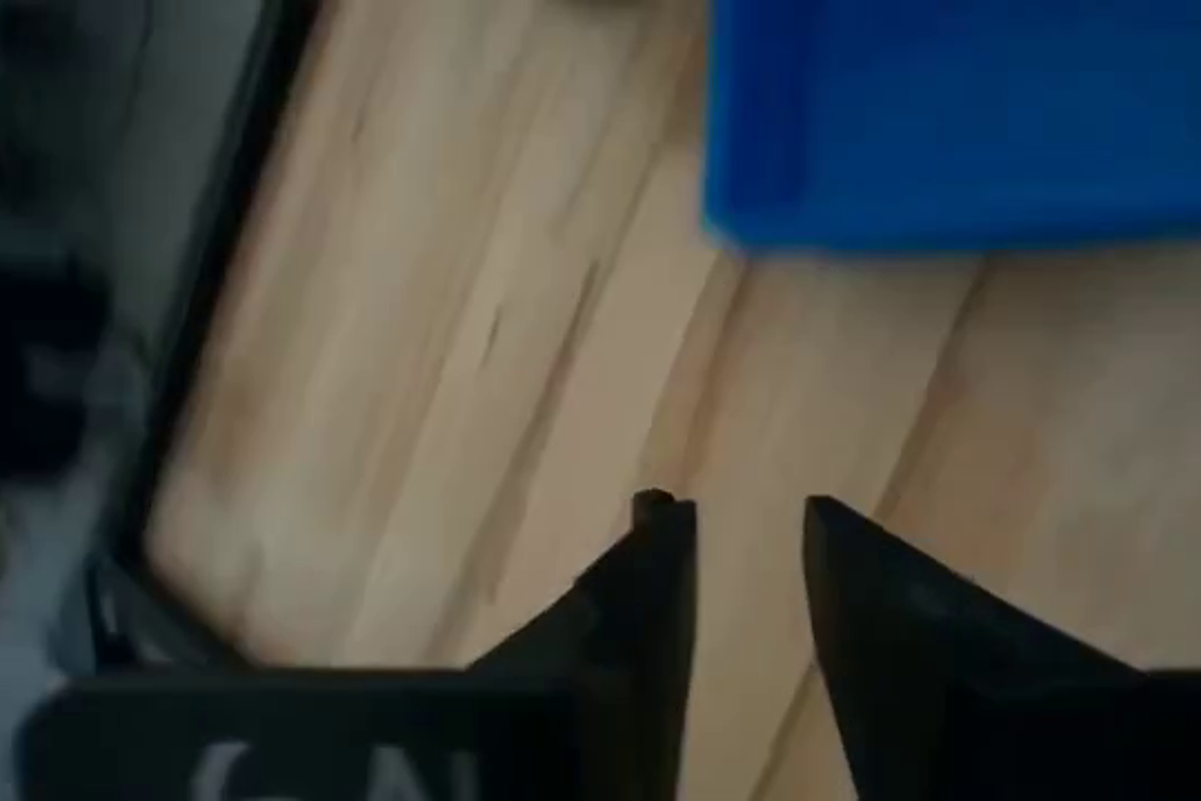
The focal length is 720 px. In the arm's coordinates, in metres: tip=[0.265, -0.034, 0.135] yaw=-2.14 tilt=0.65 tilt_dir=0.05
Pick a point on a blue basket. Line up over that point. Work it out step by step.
Blue basket: pixel (1021, 112)
Spot straight below the gripper: (904, 530)
Gap right in the image ≈ 0.046 m
Gap up in the image ≈ 0.134 m
Image right, in the arm's axes = (cos(yaw), sin(yaw)) = (cos(-2.14), sin(-2.14)) = (-0.539, -0.842)
Image up, in the arm's axes = (-sin(yaw), cos(yaw)) = (0.842, -0.539)
Move = gap right × image right + gap up × image up = 0.046 × (-0.539, -0.842) + 0.134 × (0.842, -0.539) = (0.088, -0.111) m
Target = tip + move = (0.265, -0.034) + (0.088, -0.111) = (0.353, -0.145) m
Distance to move = √(0.088² + (-0.111)²) = 0.142 m
Lined up before moving (within 0.02 m)? 0.142 ≥ 0.02, so no
